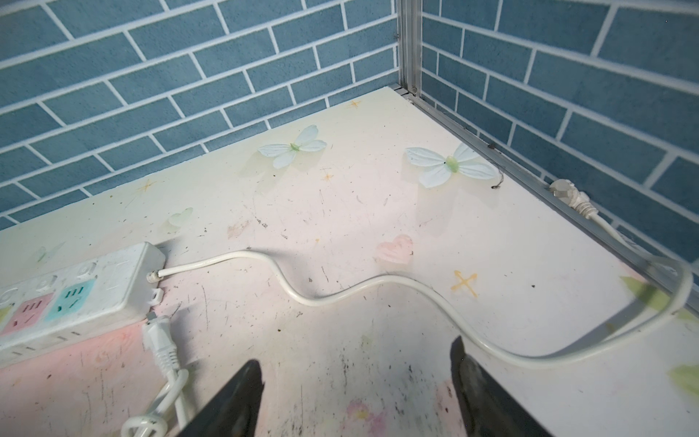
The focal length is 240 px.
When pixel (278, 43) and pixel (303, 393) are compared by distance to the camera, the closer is pixel (303, 393).
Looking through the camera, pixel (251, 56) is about 0.403 m away.
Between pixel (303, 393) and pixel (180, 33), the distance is 0.470 m.
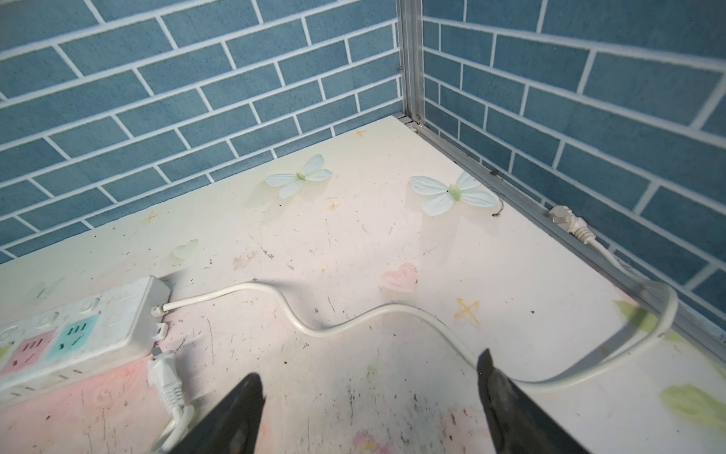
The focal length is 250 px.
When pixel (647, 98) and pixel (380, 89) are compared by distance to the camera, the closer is pixel (647, 98).
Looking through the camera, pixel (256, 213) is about 0.377 m away.
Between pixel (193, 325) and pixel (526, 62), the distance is 0.462 m.
